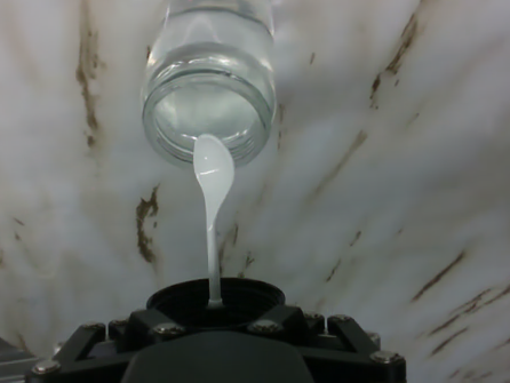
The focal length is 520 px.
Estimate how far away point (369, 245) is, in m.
0.457
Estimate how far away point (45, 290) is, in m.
0.529
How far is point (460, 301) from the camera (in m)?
0.515
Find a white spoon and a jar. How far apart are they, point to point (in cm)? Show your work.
White spoon: pixel (213, 156), depth ≈ 20.8 cm
Jar: pixel (207, 85), depth ≈ 22.0 cm
Offset in the image plane ≈ 3.1 cm
Depth offset = 22.0 − 20.8 = 1.2 cm
Total distance = √(offset in the image plane² + depth offset²) = √(3.1² + 1.2²) = 3.3 cm
